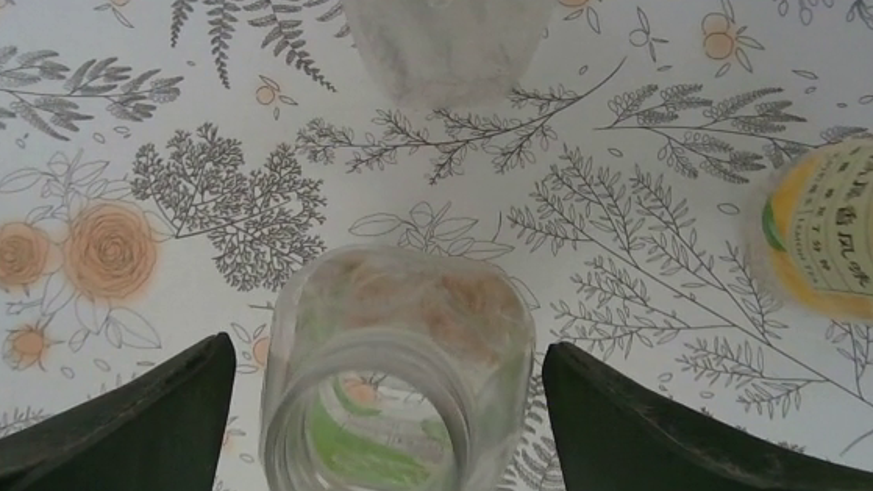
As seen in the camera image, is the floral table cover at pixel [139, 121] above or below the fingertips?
above
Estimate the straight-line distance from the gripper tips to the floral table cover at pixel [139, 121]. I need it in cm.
16.5
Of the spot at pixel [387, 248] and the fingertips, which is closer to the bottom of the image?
the fingertips
